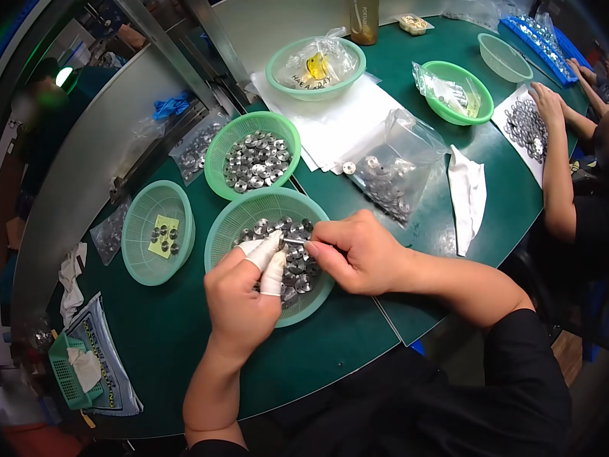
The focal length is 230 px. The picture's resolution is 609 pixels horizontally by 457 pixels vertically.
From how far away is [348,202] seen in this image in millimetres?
371

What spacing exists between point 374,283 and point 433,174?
9.72 inches

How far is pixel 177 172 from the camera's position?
0.443m

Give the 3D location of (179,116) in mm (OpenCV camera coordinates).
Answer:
(-261, -236, 399)

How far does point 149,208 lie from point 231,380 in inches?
14.62

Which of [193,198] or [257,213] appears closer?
[257,213]

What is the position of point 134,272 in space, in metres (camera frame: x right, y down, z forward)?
(-0.314, 0.079, 0.342)

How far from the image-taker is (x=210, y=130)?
1.416ft

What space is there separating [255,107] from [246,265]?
37.1cm

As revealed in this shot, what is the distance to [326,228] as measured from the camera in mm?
237

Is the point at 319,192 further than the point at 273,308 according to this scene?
Yes

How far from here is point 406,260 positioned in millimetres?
237

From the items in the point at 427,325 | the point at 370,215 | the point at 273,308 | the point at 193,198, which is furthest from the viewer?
the point at 193,198

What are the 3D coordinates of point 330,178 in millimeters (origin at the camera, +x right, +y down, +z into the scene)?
(44, -83, 378)

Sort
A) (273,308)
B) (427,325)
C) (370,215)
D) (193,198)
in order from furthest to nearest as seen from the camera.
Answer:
(193,198), (427,325), (370,215), (273,308)

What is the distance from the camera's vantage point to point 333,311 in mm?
331

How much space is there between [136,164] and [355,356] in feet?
1.830

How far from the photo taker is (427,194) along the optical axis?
0.346m

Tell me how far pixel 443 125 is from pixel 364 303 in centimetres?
36.5

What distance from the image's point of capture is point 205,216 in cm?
40.2

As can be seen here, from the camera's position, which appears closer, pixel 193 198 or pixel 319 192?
pixel 319 192

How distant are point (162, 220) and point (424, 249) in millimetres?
492

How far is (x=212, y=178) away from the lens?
1.184 feet
